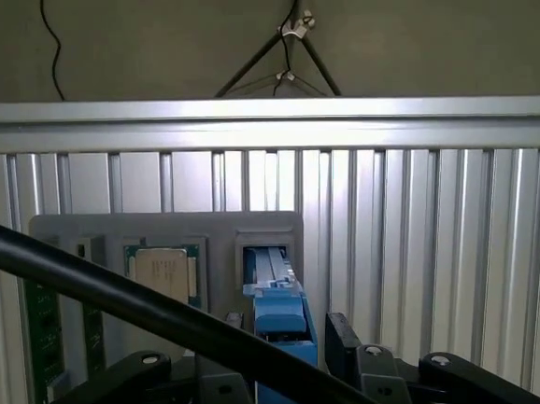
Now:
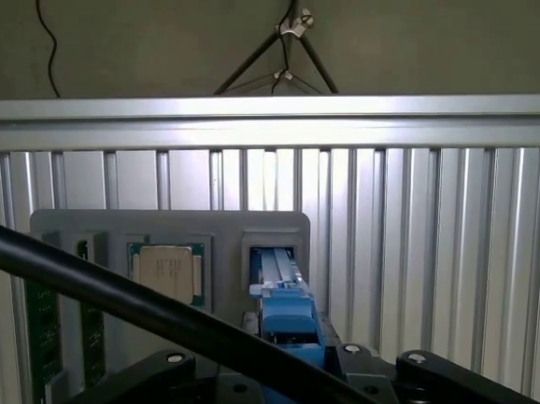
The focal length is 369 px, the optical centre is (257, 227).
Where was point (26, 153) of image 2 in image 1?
[32, 155]
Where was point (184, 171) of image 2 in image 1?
[187, 172]
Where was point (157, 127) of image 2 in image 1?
[160, 129]
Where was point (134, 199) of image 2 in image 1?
[137, 201]
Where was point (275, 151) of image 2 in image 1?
[276, 153]
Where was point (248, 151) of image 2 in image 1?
[250, 153]
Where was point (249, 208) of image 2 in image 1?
[251, 209]
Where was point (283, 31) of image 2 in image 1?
[285, 32]
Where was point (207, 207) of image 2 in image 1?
[210, 208]
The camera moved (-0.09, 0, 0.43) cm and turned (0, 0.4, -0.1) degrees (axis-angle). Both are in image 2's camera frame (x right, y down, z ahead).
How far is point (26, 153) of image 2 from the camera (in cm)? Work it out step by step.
In image 1: (32, 155)
Lens distortion: small
Without the rotation = (32, 155) rotated by (0, -0.4, 0.1) degrees = (29, 154)
Shift in x = 29 - 26 = 3 px, too small to triangulate
Estimated depth: about 27.1 cm
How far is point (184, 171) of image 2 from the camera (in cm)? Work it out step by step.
In image 1: (187, 172)
Lens distortion: small
Without the rotation = (187, 172) rotated by (0, -0.4, 0.1) degrees = (184, 172)
Shift in y = 172 - 171 = 1 px, too small to triangulate
Estimated depth: about 27.1 cm
